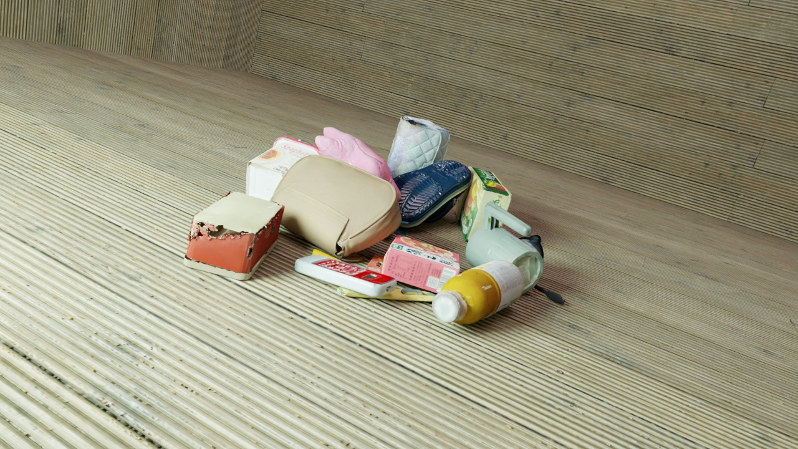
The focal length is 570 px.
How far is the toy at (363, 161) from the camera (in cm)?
104.5
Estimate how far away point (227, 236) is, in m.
0.720
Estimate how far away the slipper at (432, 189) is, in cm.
116.7
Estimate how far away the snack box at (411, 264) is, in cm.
83.9
